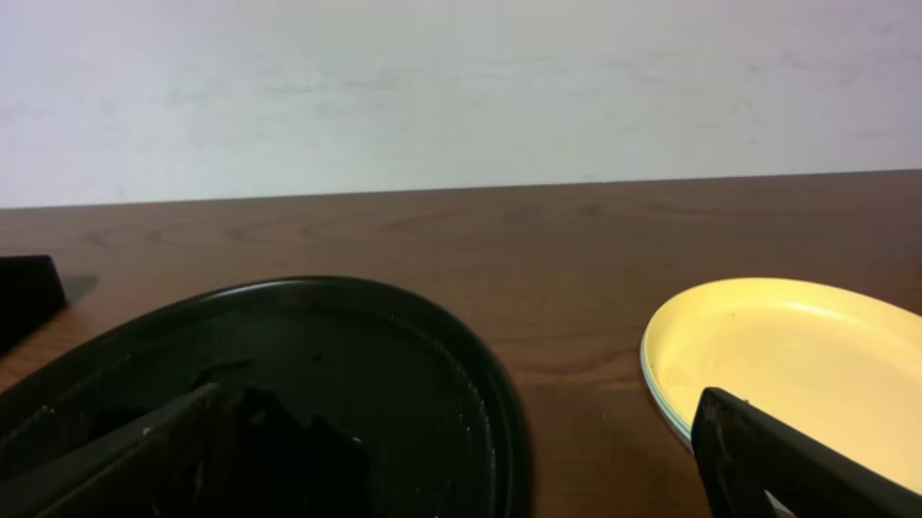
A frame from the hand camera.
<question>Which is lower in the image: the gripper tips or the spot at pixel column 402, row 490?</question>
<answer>The spot at pixel column 402, row 490.</answer>
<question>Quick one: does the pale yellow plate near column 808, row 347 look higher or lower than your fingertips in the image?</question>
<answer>Higher.</answer>
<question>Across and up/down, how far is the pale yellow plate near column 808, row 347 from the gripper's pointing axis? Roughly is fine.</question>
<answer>Right by 24 cm and down by 12 cm.</answer>
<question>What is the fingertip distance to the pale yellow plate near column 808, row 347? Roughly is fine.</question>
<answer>About 33 cm.</answer>
